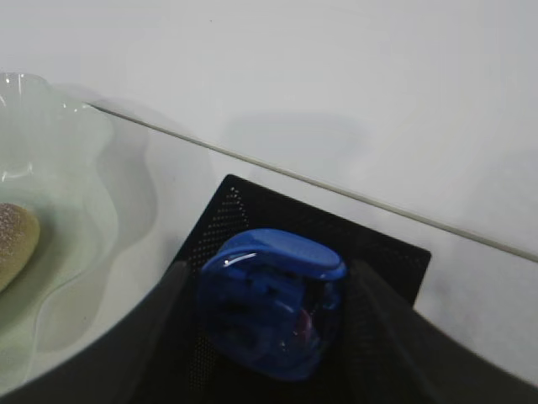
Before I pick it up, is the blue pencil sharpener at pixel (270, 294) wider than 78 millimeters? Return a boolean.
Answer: False
